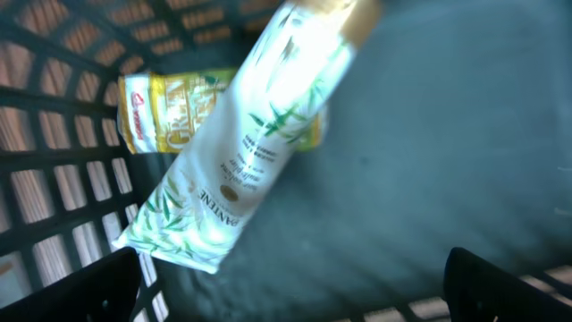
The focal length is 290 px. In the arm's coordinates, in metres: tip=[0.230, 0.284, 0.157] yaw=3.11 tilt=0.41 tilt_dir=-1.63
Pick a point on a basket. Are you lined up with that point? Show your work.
Basket: pixel (430, 186)
Where the gripper would land: (284, 196)
Error right in the picture ~ 0.116 m
Error up in the picture ~ 0.010 m
Picture right, in the arm's axes = (cos(yaw), sin(yaw)) = (cos(3.11), sin(3.11)) = (-1.000, 0.032)
Picture up, in the arm's axes = (-sin(yaw), cos(yaw)) = (-0.032, -1.000)
Move = error right * picture right + error up * picture up = 0.116 * (-1.000, 0.032) + 0.010 * (-0.032, -1.000) = (-0.116, -0.006) m
New position = tip + move = (0.230, 0.284) + (-0.116, -0.006) = (0.114, 0.278) m
Distance to move = sqrt((-0.116)**2 + (-0.006)**2) = 0.116 m
Lined up (within 0.02 m)? 0.116 >= 0.02, so no
